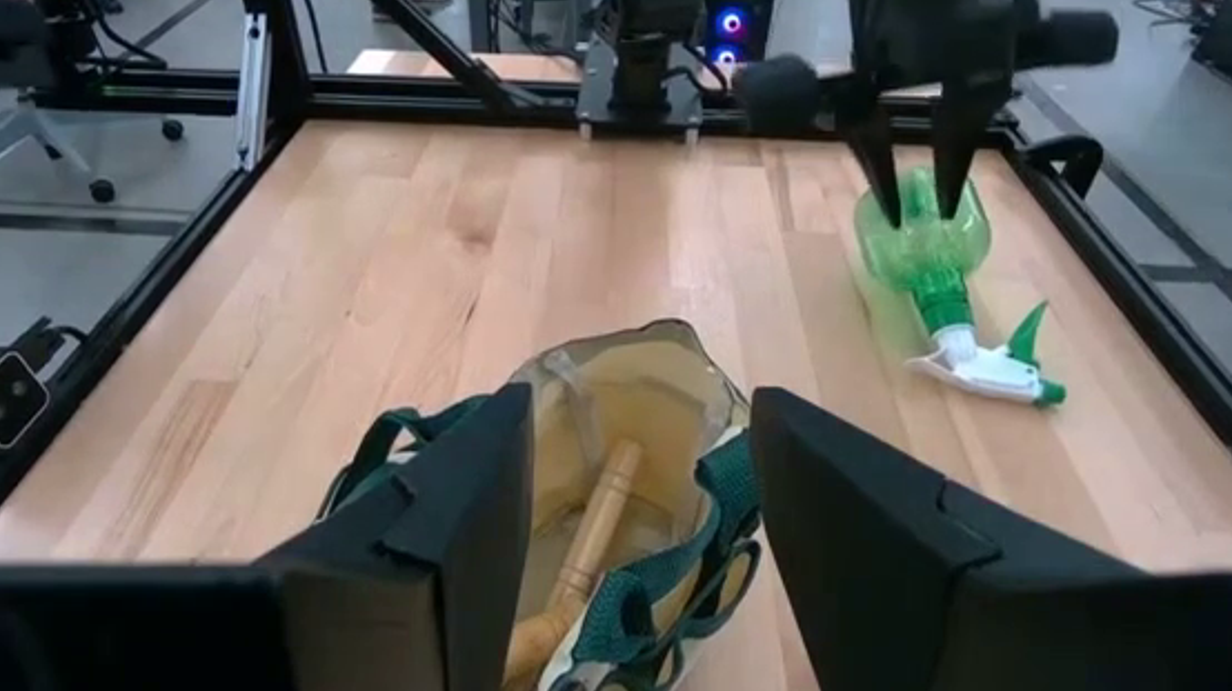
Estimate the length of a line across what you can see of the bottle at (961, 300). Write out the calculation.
Real size ~ 16.0 cm
Endpoints: (906, 175), (1005, 398)
Apparent size = sqrt((1005 - 906)**2 + (398 - 175)**2) = 244 px
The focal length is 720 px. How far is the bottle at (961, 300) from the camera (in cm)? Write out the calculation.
Distance from the camera = focal length * real size / apparent size = 720 * 16.0 / 244 = 47.2 cm
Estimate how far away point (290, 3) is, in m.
0.681
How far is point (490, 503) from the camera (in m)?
0.076
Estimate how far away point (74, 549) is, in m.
0.370
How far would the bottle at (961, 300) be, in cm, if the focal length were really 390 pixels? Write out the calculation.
Distance from the camera = focal length * real size / apparent size = 390 * 16.0 / 244 = 25.6 cm
